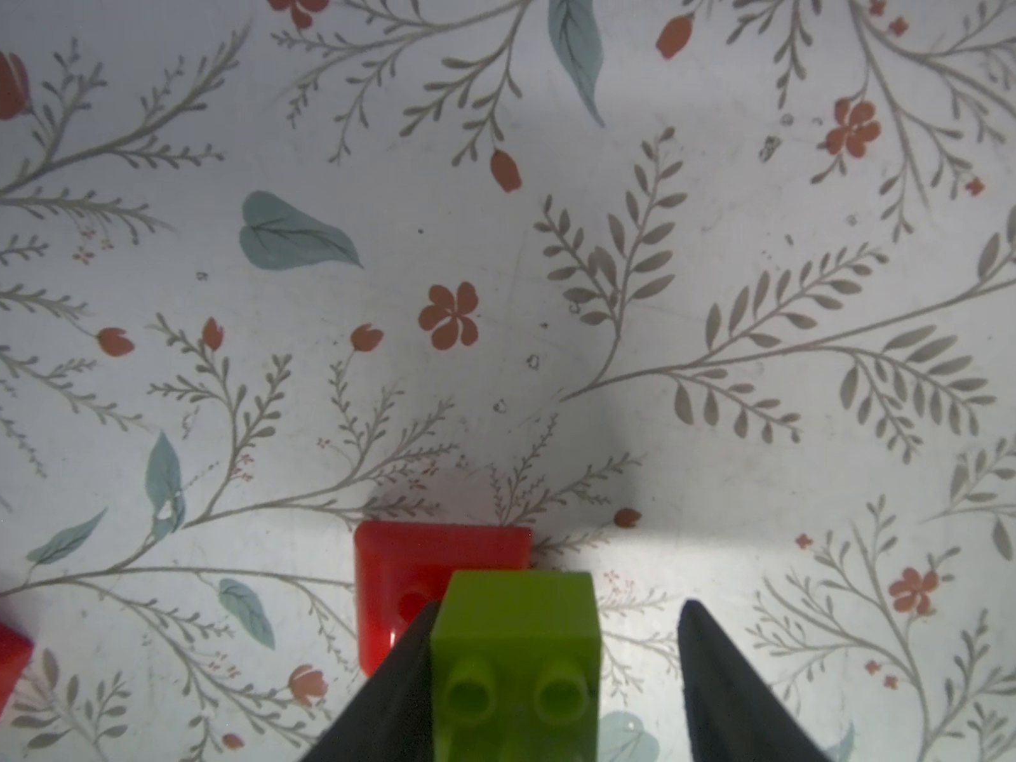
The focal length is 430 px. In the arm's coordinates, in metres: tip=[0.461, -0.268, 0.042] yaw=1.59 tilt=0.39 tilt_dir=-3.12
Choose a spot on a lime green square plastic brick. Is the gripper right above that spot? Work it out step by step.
Lime green square plastic brick: at (515, 646)
Going straight down, the gripper lands at: (559, 621)
Gap right in the picture ≈ -0.008 m
Gap up in the picture ≈ 0.010 m, ignoring height (the point only appears below the landing spot because of the viewpoint)
Picture right, in the arm's axes = (cos(yaw), sin(yaw)) = (cos(1.59), sin(1.59)) = (-0.019, 1.000)
Picture up, in the arm's axes = (-sin(yaw), cos(yaw)) = (-1.000, -0.019)
Move = gap right × picture right + gap up × picture up = -0.008 × (-0.019, 1.000) + 0.010 × (-1.000, -0.019) = (-0.010, -0.008) m
New position = tip + move = (0.461, -0.268) + (-0.010, -0.008) = (0.451, -0.276) m
Distance to move = √((-0.010)² + (-0.008)²) = 0.013 m
Lined up (within 0.02 m)? 0.013 < 0.02, so yes
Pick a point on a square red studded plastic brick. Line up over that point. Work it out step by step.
Square red studded plastic brick: at (409, 557)
Going straight down, the gripper lands at: (559, 621)
Gap right in the picture ≈ -0.038 m
Gap up in the picture ≈ 0.009 m
Picture right, in the arm's axes = (cos(yaw), sin(yaw)) = (cos(1.59), sin(1.59)) = (-0.019, 1.000)
Picture up, in the arm's axes = (-sin(yaw), cos(yaw)) = (-1.000, -0.019)
Move = gap right × picture right + gap up × picture up = -0.038 × (-0.019, 1.000) + 0.009 × (-1.000, -0.019) = (-0.008, -0.038) m
New position = tip + move = (0.461, -0.268) + (-0.008, -0.038) = (0.453, -0.306) m
Distance to move = √((-0.008)² + (-0.038)²) = 0.039 m
Lined up to begin with (within 0.02 m)? 0.039 ≥ 0.02, so no
